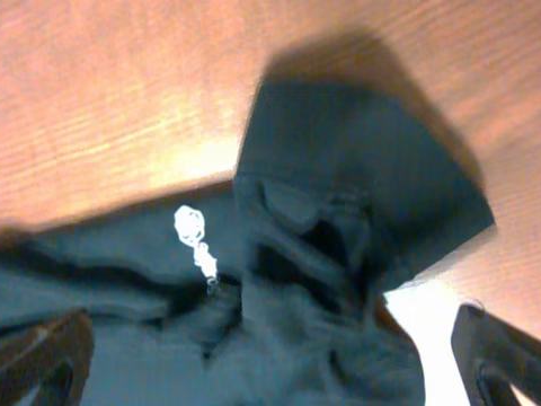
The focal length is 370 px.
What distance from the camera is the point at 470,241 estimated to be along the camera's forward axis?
0.26 metres

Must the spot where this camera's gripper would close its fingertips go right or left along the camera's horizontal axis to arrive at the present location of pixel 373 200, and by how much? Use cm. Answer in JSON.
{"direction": "right", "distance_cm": 7.0}

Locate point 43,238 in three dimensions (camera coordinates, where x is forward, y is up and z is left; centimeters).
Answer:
(32.3, -3.2, 20.3)

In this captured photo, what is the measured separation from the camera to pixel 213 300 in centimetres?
30.0

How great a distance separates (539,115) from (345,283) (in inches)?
6.44

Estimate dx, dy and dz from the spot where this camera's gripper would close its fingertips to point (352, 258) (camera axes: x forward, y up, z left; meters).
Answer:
(0.168, -0.006, -0.059)

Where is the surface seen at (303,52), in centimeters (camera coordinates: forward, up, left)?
(23.5, 9.7, -2.1)

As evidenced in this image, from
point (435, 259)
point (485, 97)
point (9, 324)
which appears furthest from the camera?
point (9, 324)

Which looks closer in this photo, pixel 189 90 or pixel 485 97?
pixel 485 97

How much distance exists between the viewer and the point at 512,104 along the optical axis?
22.4cm

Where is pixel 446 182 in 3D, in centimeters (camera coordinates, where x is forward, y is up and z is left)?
(23.8, 1.4, -11.5)

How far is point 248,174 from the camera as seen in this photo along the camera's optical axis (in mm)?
248

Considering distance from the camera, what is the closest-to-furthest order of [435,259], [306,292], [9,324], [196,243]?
[435,259], [306,292], [196,243], [9,324]

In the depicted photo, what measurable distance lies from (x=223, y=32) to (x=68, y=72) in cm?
12.3

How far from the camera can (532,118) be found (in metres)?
0.23

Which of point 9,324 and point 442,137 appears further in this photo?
point 9,324

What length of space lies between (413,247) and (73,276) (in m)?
0.28

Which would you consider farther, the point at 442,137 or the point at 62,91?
the point at 62,91

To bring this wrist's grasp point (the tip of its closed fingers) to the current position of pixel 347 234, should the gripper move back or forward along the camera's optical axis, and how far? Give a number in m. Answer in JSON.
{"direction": "forward", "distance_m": 0.164}

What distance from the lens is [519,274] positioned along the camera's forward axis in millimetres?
260

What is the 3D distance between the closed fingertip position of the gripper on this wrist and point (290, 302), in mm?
179

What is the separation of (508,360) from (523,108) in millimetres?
207

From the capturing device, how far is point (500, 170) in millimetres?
238

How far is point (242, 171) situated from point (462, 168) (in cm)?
14.7

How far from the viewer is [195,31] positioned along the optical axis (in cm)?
24.2

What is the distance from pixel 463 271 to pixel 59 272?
1.100 feet

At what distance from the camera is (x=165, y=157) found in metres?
0.28
